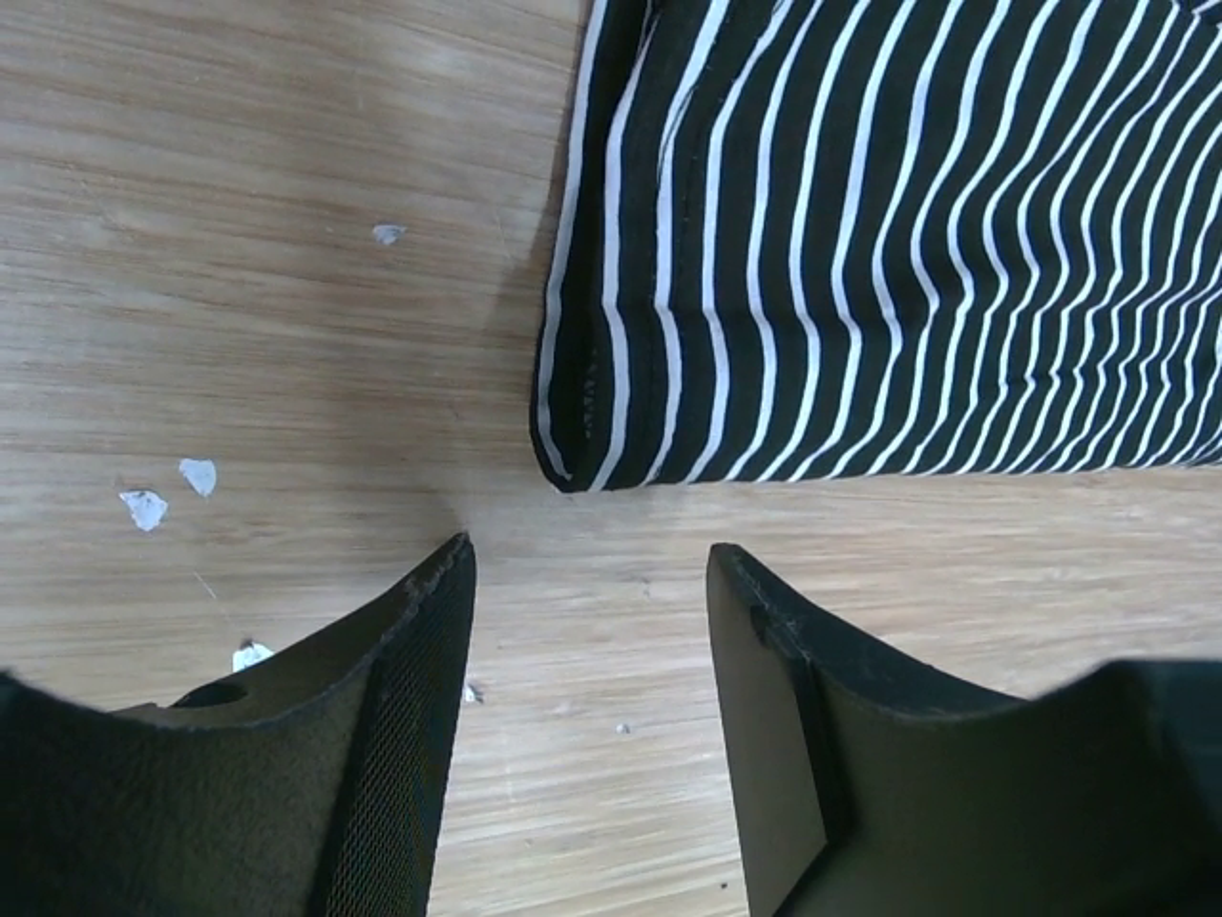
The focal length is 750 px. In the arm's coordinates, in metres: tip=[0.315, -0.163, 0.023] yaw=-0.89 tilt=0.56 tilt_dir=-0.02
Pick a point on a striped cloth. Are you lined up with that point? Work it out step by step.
Striped cloth: at (881, 237)
Going straight down, the gripper lands at: (574, 524)
Error right in the image ≈ 0.064 m
Error up in the image ≈ 0.056 m
Image right, in the arm's axes = (cos(yaw), sin(yaw)) = (cos(-0.89), sin(-0.89)) = (0.629, -0.777)
Image up, in the arm's axes = (-sin(yaw), cos(yaw)) = (0.777, 0.629)
Move = error right × image right + error up × image up = 0.064 × (0.629, -0.777) + 0.056 × (0.777, 0.629) = (0.084, -0.015) m
New position = tip + move = (0.315, -0.163) + (0.084, -0.015) = (0.399, -0.178) m
Distance to move = √(0.084² + (-0.015)²) = 0.085 m
Lined up (within 0.02 m)? 0.085 ≥ 0.02, so no
